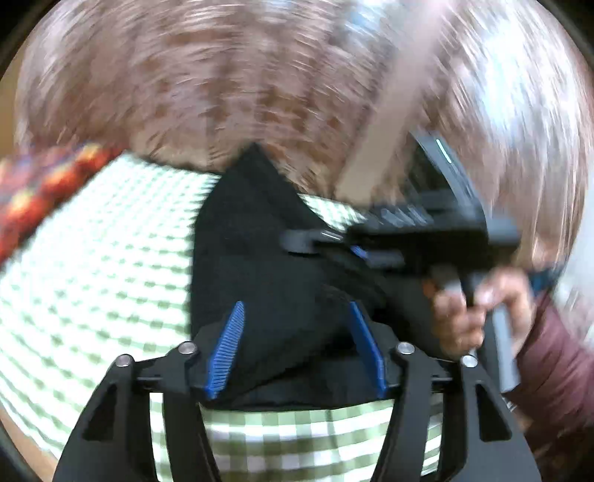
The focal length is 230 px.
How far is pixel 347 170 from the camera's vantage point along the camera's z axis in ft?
1.65

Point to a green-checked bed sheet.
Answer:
(93,260)

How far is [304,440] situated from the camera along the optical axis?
0.479 feet

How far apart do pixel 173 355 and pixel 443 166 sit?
8.05 inches

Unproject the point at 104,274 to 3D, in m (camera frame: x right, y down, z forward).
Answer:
(-0.239, 0.032, 0.209)

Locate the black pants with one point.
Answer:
(260, 241)

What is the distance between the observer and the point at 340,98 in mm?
388

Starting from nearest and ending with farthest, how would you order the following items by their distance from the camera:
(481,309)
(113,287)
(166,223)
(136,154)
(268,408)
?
(481,309)
(268,408)
(113,287)
(166,223)
(136,154)

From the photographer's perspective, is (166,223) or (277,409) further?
(166,223)

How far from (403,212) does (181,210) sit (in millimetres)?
354

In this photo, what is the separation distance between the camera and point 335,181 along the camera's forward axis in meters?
0.55

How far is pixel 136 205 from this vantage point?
33.1 cm

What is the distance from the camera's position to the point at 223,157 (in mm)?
473

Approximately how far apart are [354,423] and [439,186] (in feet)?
0.73

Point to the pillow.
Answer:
(45, 185)

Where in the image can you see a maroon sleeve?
(549,363)

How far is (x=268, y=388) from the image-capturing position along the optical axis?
171 millimetres

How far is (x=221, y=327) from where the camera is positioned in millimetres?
87

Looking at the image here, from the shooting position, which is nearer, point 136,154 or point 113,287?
point 113,287

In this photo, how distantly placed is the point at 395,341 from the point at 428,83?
1.769ft

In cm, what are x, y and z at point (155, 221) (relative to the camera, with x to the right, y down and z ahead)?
(-22.5, -4.4, 31.6)
